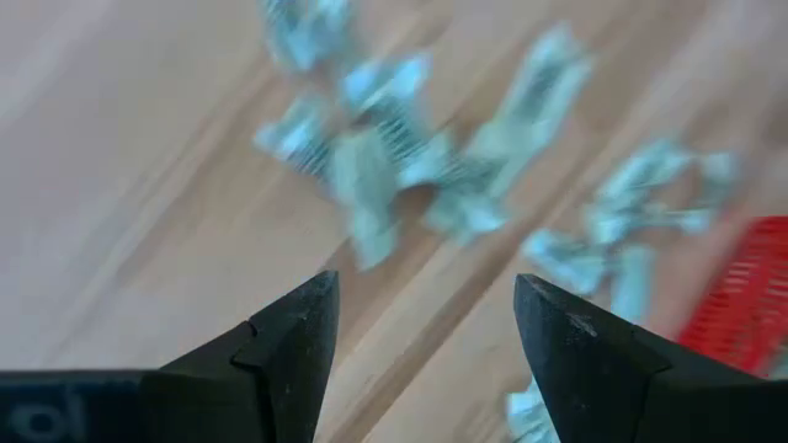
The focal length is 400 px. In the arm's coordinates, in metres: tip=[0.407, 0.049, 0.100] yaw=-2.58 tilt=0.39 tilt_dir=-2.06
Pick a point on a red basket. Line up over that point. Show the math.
Red basket: pixel (734, 332)
Spot straight below the gripper: (362, 243)
Error right in the image ≈ 0.249 m
Error up in the image ≈ -0.077 m
Image right, in the arm's axes = (cos(yaw), sin(yaw)) = (cos(-2.58), sin(-2.58)) = (-0.846, -0.533)
Image up, in the arm's axes = (-sin(yaw), cos(yaw)) = (0.533, -0.846)
Move = error right × image right + error up × image up = 0.249 × (-0.846, -0.533) + (-0.077) × (0.533, -0.846) = (-0.252, -0.068) m
Target = tip + move = (0.407, 0.049) + (-0.252, -0.068) = (0.155, -0.019) m
Distance to move = √((-0.252)² + (-0.068)²) = 0.261 m
Lined up before moving (within 0.02 m)? 0.261 ≥ 0.02, so no
